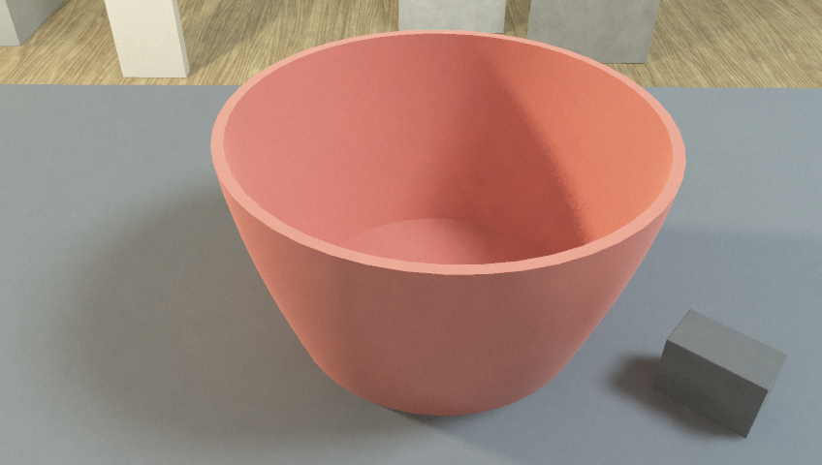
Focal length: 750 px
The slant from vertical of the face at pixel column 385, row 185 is 17°.
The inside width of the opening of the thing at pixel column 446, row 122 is 7.1 in.
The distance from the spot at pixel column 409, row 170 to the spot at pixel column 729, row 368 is 7.5 in.
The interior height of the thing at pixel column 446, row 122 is 3.9 in.
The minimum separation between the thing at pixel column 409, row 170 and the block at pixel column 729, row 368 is 1.0 in.
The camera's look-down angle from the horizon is 38°.
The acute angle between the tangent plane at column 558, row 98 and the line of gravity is 10°.
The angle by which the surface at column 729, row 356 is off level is 0°.
